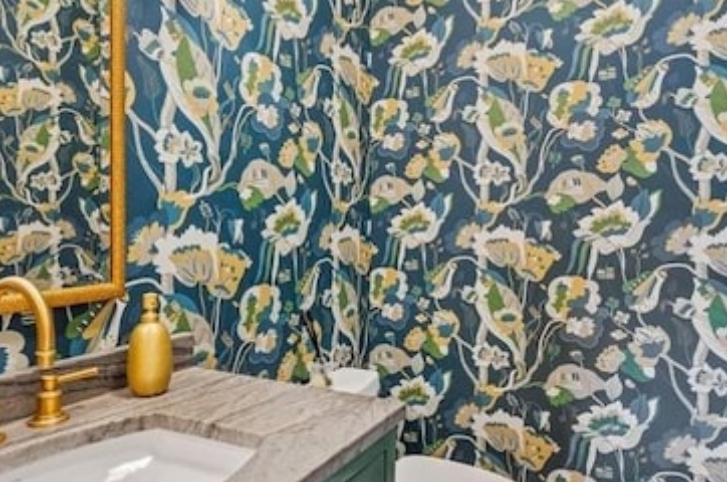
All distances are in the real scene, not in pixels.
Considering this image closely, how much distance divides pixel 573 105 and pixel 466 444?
1162 millimetres

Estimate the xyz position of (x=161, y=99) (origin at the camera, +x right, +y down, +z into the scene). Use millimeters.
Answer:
(-431, -312, 1251)

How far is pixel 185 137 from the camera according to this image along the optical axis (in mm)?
1313

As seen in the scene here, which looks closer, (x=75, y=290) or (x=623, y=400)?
(x=75, y=290)

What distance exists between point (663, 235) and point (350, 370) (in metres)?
1.01

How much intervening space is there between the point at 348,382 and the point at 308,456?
0.85m

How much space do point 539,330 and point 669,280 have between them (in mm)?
416

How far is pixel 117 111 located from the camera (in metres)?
1.14

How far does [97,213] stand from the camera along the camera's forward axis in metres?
1.13

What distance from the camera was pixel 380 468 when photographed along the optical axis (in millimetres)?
919

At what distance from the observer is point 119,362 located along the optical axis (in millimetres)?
1128

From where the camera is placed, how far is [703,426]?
4.84ft

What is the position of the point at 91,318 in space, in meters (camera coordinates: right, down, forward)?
(-0.51, 0.15, 1.13)

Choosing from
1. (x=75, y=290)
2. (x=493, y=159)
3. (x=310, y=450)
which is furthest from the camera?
(x=493, y=159)

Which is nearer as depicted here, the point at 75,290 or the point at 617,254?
the point at 75,290

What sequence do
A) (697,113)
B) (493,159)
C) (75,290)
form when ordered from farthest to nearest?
(493,159)
(697,113)
(75,290)

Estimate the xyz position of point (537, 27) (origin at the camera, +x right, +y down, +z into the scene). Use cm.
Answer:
(55, -68, 165)

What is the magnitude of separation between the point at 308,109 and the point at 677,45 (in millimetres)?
1101

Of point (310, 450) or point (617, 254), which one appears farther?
point (617, 254)

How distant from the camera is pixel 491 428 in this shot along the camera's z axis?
1789 mm

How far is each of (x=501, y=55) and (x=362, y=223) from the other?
0.75 m

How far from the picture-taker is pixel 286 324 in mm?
1637

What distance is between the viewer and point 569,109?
1.62 meters
